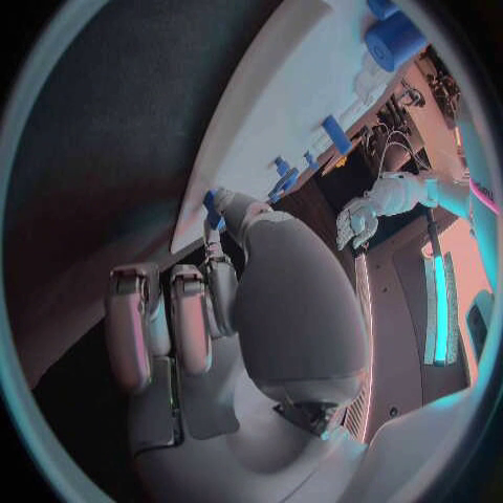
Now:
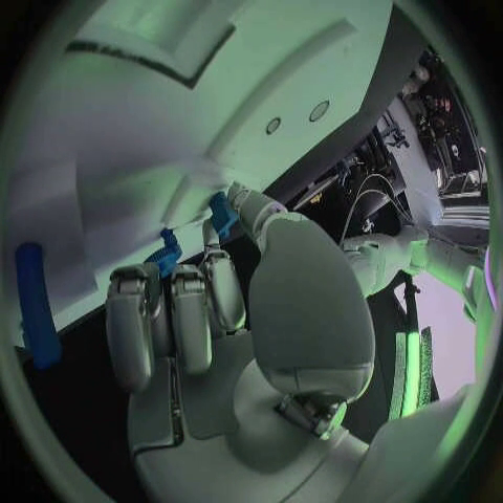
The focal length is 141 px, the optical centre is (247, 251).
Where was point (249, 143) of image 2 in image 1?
[350, 115]
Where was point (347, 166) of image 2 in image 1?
[369, 127]
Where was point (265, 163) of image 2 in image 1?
[346, 124]
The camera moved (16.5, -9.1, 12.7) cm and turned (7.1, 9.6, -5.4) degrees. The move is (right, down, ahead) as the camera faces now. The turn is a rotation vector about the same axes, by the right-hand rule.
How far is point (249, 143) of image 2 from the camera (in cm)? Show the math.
Same point in image 1: (350, 115)
Lens distortion: too large to triangulate
Estimated depth ~ 8.8 cm
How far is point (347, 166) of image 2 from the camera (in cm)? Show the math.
Same point in image 1: (369, 127)
Lens distortion: too large to triangulate
Estimated depth ~ 86.6 cm
